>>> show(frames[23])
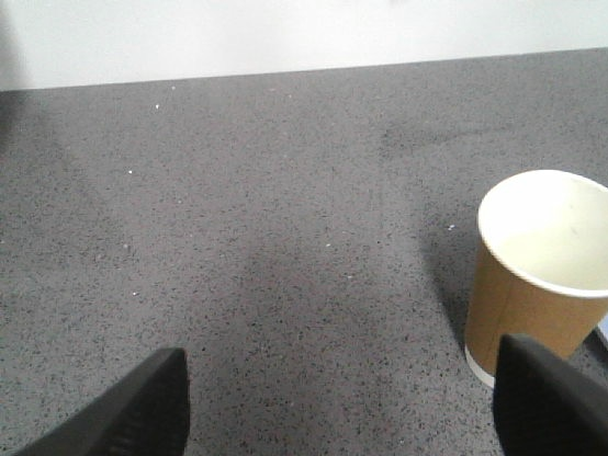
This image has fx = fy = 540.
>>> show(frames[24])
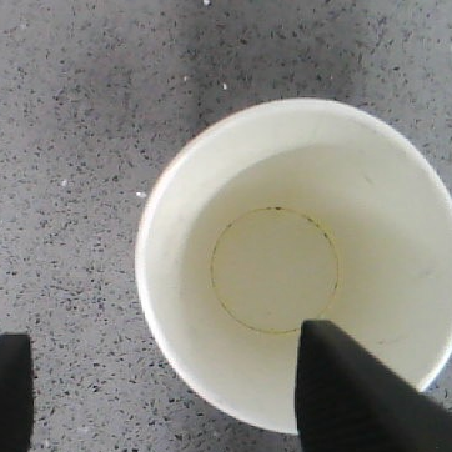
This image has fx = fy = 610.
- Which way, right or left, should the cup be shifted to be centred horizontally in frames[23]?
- Left
